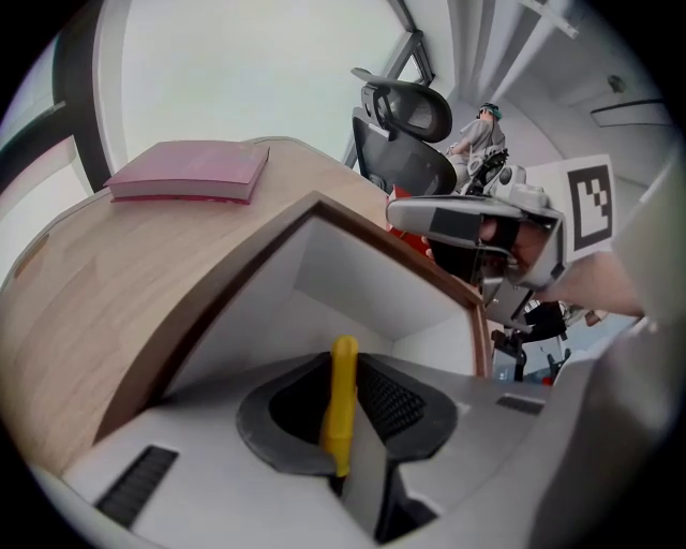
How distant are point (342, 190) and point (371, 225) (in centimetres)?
25.9

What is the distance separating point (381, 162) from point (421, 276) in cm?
66.3

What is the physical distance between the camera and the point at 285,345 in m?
0.115

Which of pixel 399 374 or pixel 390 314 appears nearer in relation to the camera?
pixel 399 374

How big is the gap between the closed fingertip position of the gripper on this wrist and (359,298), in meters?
0.037

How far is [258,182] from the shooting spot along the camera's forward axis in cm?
21.9

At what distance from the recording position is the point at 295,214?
65mm

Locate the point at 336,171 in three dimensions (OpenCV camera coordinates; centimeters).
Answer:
(-1.3, -24.5, 34.5)

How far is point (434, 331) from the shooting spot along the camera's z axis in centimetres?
10.6

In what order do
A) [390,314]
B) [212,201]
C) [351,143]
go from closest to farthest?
[390,314] < [212,201] < [351,143]

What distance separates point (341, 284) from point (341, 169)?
36.2 centimetres

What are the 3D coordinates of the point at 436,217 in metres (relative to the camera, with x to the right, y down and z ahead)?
(0.069, -0.042, 0.104)

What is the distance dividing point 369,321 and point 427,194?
493mm

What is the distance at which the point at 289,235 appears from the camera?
0.067 metres

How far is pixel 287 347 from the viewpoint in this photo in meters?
0.115

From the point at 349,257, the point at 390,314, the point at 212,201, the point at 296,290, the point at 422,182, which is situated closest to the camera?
the point at 349,257

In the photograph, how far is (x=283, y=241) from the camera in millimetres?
64

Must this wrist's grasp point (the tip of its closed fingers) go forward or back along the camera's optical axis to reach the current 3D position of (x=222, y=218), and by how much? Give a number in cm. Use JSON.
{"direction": "forward", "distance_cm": 5.0}

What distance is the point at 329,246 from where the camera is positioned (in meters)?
0.091

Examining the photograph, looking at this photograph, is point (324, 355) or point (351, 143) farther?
point (351, 143)

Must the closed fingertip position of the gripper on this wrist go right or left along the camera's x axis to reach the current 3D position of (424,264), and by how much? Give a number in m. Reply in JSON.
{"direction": "right", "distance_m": 0.037}

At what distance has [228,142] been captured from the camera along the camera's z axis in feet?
0.688

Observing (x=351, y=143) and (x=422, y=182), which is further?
(x=351, y=143)

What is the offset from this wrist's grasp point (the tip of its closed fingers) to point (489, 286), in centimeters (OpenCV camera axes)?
(12.4, -4.2, 0.5)

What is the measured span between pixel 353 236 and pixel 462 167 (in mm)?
1860

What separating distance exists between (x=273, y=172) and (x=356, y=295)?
10.85 inches

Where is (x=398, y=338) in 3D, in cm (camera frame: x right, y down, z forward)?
(5.3, 6.0, 14.1)
